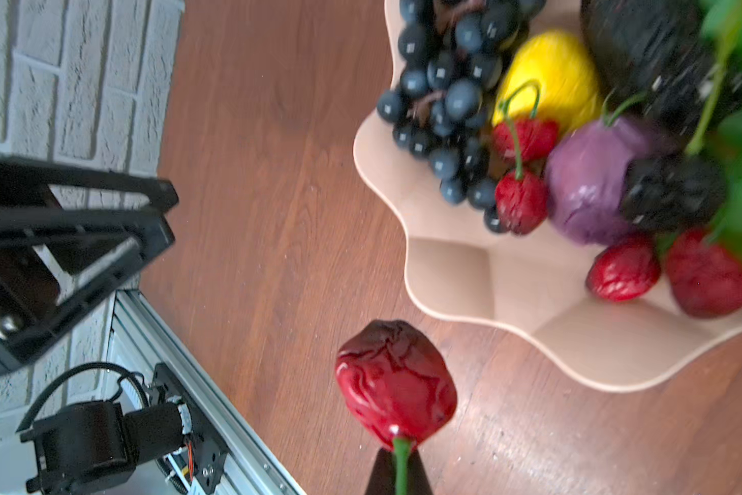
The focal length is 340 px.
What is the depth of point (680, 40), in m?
0.135
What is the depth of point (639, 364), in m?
0.137
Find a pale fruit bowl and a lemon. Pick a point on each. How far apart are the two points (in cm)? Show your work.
Pale fruit bowl: pixel (506, 282), depth ≈ 19.3 cm
Lemon: pixel (554, 62), depth ≈ 16.5 cm
Offset across the image ≈ 10.1 cm
Depth offset = 19.3 − 16.5 = 2.8 cm
Straight-line distance = √(offset across the image² + depth offset²) = √(10.1² + 2.8²) = 10.5 cm
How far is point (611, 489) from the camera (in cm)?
19.6
